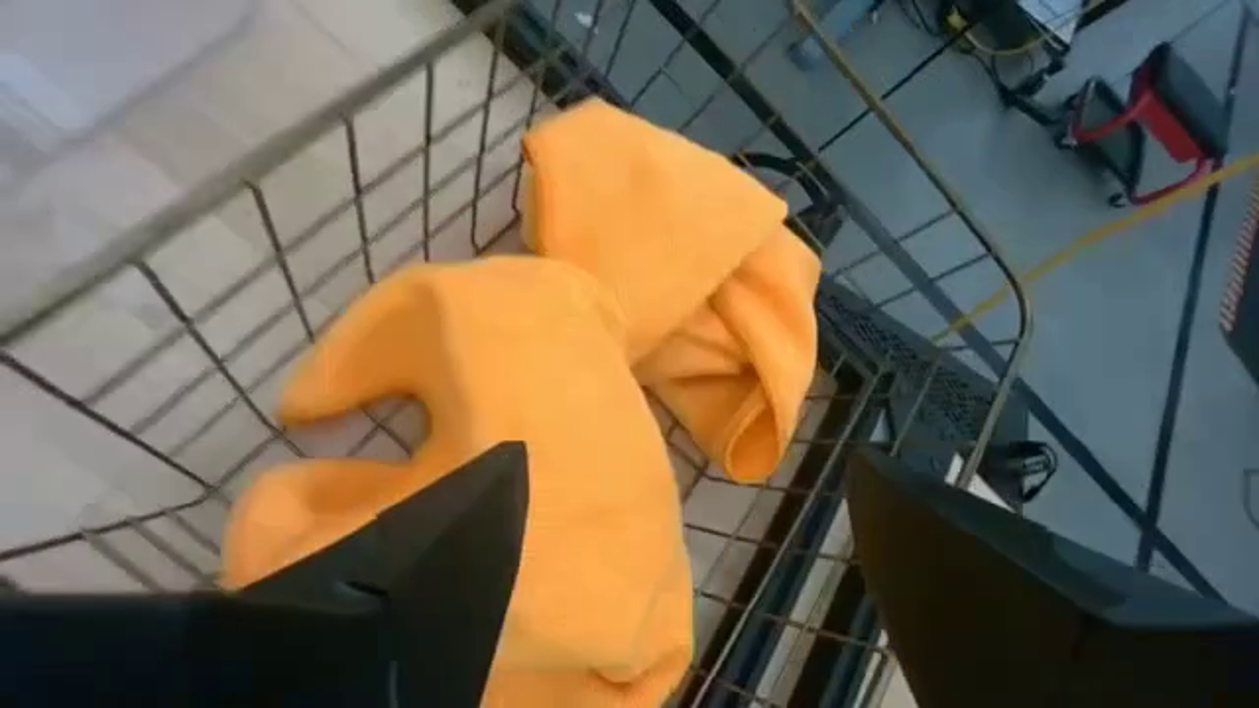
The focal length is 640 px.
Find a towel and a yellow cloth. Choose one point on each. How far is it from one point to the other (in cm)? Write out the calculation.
Towel: at (644, 209), depth ≈ 24.4 cm
Yellow cloth: at (661, 297), depth ≈ 24.7 cm
Offset in the image plane ≈ 3.4 cm
Depth offset = 24.7 - 24.4 = 0.3 cm
Total distance = √(offset in the image plane² + depth offset²) = √(3.4² + 0.3²) = 3.4 cm
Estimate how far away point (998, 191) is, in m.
2.013
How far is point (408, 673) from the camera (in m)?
0.063
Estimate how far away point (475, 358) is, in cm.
19.3
